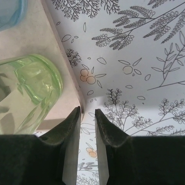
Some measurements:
[request] Hey, is the hand aimed at the green tumbler located at 23,88 to within about 32 mm? (Y/N)
[reply] N.
